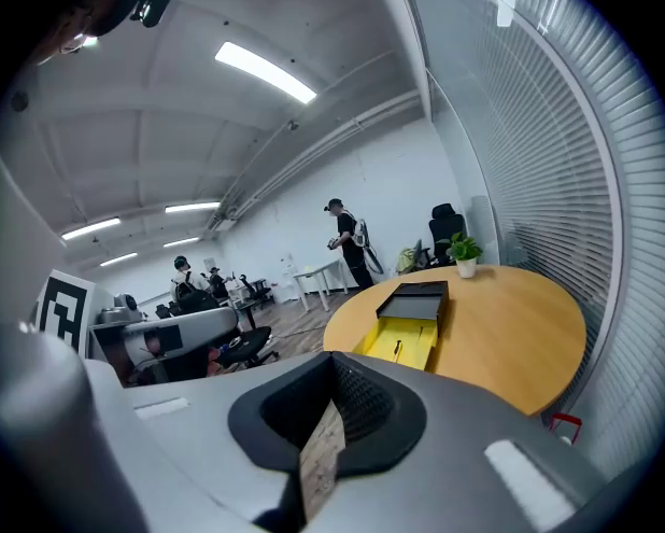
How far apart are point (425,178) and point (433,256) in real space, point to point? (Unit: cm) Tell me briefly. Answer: Straight-line distance, point (425,178) to point (433,256): 123.3 cm.
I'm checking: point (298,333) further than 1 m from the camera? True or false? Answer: True
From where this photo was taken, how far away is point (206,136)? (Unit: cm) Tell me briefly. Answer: The range from the camera to point (206,136) is 204.3 cm.
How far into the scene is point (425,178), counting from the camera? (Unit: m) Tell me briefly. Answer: Along the camera's viewing axis, point (425,178) is 2.100 m out.
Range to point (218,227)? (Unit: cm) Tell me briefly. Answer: The camera is separated from point (218,227) by 460.7 cm.
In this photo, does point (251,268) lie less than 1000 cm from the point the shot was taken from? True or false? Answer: True
